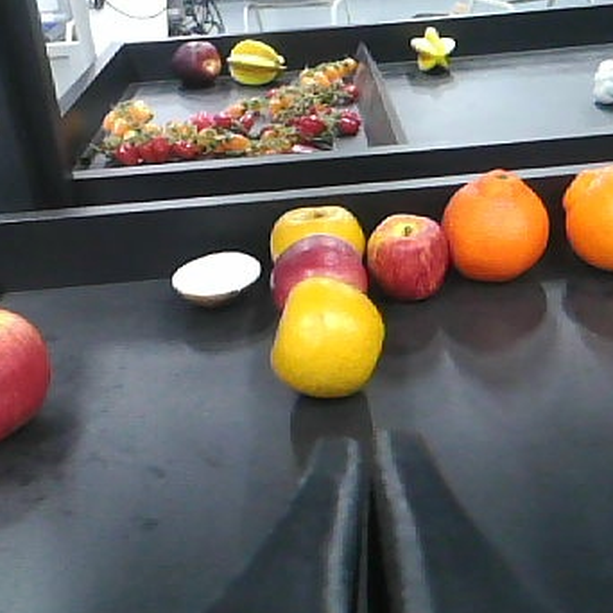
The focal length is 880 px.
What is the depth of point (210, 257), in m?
0.784
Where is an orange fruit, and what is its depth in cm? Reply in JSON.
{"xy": [497, 223], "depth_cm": 72.9}
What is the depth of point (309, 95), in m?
1.244
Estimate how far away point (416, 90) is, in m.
1.381
